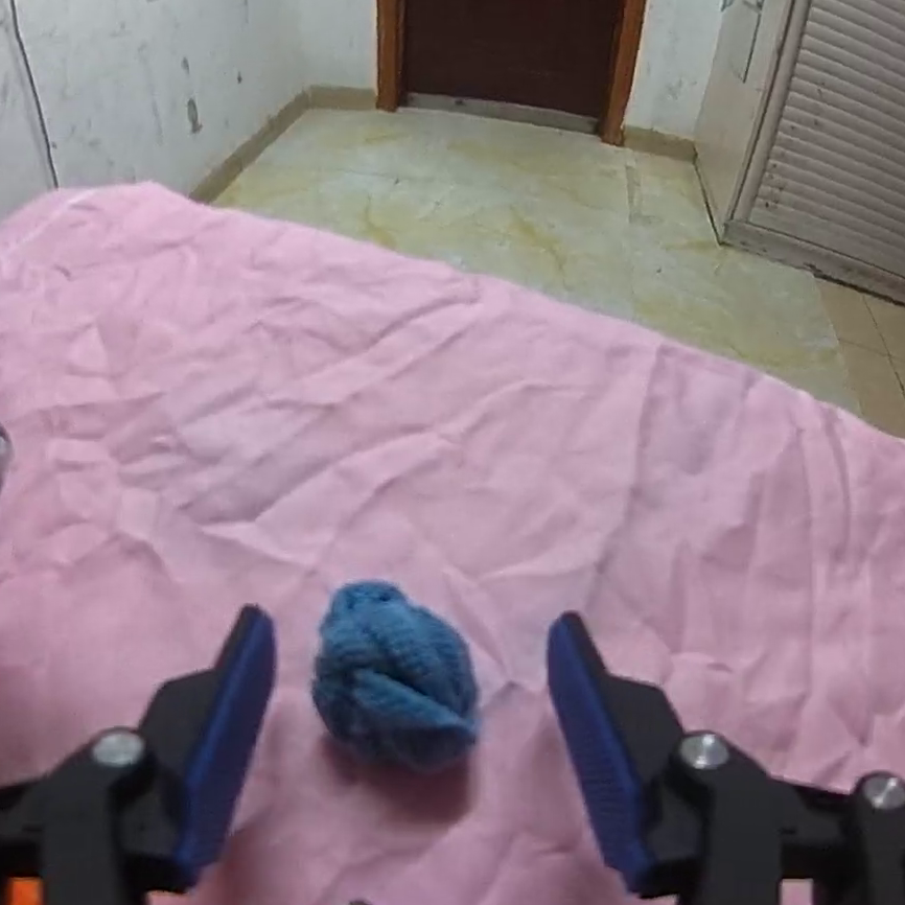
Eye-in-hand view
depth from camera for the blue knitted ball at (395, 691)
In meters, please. 0.109 m
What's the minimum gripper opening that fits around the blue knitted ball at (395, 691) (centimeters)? 3.0 cm
